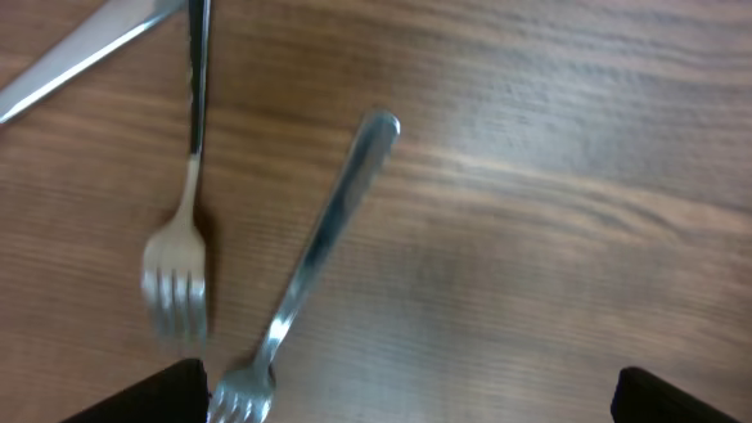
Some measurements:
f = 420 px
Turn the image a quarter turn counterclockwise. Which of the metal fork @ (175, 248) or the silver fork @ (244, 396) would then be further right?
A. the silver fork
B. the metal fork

A

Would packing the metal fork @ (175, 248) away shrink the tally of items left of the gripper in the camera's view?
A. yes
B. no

A

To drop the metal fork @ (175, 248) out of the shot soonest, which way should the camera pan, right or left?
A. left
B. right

B

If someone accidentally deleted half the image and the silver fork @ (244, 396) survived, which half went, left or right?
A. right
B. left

A

